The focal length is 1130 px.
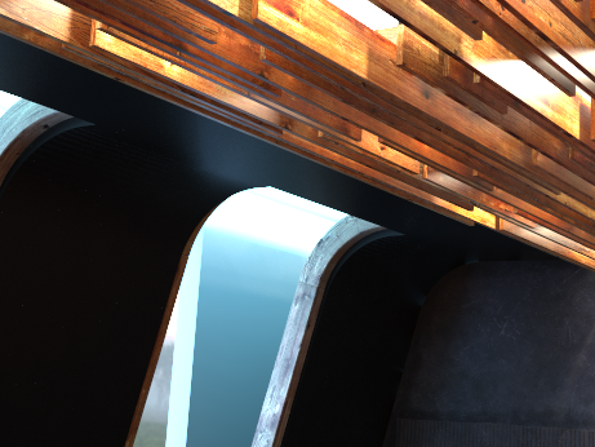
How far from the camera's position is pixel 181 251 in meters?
7.10

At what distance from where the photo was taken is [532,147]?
498cm

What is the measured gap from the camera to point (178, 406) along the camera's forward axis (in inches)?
359

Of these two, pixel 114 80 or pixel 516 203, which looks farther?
pixel 516 203

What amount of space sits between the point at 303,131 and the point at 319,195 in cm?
198

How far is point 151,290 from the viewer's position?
22.9ft

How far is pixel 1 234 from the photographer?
593 cm

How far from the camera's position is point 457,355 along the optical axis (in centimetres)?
959

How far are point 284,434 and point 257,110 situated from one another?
4320mm

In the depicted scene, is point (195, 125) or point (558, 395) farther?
point (558, 395)

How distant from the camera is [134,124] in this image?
5.52m

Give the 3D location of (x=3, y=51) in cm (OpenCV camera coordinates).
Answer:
(-117, -69, 447)

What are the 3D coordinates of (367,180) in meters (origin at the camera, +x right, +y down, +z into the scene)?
(0.37, -0.23, 5.94)

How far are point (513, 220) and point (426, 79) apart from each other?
2.96m

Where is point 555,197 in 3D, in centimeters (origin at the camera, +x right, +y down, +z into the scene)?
(140, -15, 614)

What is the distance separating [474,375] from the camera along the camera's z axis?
9.48 metres

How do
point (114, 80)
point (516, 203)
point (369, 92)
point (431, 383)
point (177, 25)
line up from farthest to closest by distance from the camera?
point (431, 383), point (516, 203), point (114, 80), point (369, 92), point (177, 25)

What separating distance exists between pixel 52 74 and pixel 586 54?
7.26 feet

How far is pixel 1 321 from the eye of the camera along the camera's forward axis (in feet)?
19.9

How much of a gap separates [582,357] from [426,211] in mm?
2484

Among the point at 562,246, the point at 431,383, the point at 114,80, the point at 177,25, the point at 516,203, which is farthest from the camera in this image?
the point at 431,383

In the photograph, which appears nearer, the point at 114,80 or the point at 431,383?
the point at 114,80

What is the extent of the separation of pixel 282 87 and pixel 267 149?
62.4 inches
